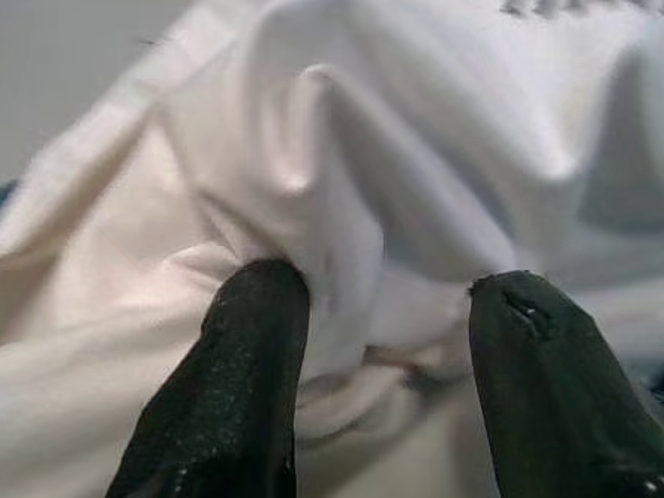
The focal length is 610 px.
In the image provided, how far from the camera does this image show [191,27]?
221 millimetres

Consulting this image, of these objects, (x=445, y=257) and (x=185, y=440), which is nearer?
(x=185, y=440)

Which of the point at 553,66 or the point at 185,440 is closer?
the point at 185,440

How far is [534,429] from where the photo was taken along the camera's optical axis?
6.9 centimetres

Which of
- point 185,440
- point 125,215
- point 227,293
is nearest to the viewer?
point 185,440

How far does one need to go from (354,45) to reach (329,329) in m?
0.05

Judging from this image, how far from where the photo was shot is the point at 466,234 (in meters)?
0.10

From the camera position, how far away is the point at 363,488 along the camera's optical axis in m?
0.12

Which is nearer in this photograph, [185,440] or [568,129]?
[185,440]

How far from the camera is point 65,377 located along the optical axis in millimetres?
90

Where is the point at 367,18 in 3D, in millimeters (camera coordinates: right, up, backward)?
(5, 34, -89)

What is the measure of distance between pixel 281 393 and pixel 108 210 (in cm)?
7.1

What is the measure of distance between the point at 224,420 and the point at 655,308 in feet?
0.29

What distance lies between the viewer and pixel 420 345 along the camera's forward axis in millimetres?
112

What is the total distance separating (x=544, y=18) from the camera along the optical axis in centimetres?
9.9

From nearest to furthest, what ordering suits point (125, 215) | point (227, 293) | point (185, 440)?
point (185, 440) → point (227, 293) → point (125, 215)

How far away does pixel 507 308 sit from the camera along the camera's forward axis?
0.275ft

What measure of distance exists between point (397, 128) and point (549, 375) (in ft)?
0.14

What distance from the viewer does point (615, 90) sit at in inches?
3.66

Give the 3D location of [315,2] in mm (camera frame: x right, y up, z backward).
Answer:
(-3, 36, -87)

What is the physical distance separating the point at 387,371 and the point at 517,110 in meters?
0.06

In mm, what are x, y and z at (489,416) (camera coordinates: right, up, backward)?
(21, -23, -81)

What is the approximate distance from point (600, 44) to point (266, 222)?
6.0cm
